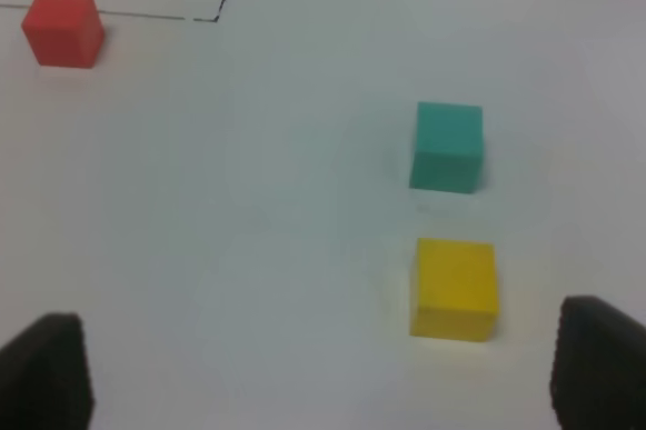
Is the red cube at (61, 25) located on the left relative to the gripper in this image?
Yes.

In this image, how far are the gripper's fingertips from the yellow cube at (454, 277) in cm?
24.6

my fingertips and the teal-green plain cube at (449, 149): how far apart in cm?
30.0

